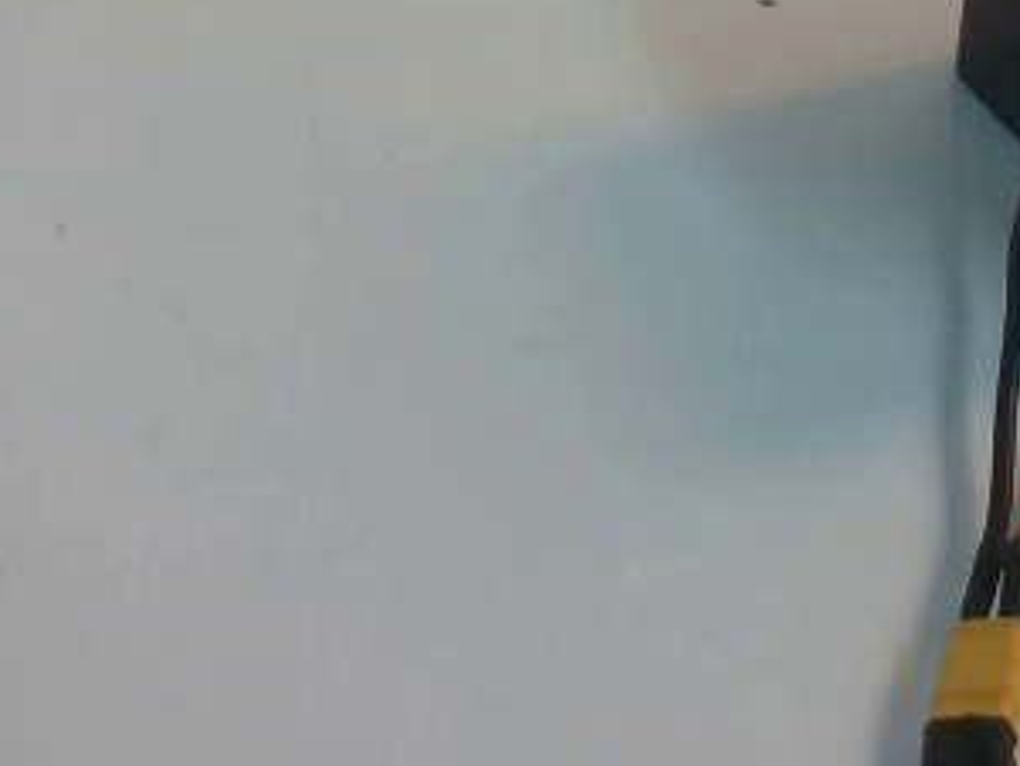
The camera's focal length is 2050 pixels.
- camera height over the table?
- 219 mm
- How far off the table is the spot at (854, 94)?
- 0 mm
